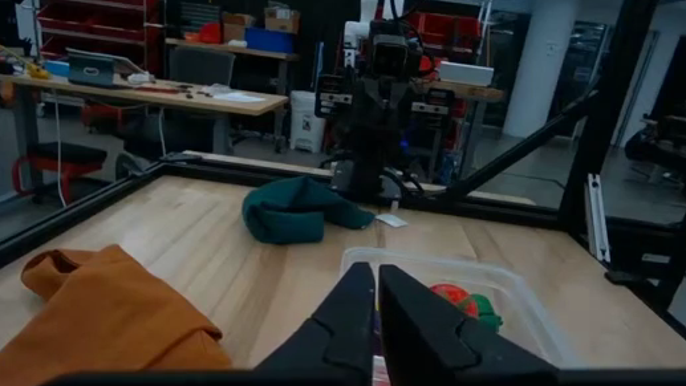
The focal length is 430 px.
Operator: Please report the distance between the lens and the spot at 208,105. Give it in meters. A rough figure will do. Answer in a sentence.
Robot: It's roughly 2.2 m from the lens.
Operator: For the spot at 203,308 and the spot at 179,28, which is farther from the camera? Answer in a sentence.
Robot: The spot at 179,28 is more distant.
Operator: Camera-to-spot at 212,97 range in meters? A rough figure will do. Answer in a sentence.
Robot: That's 2.4 m.
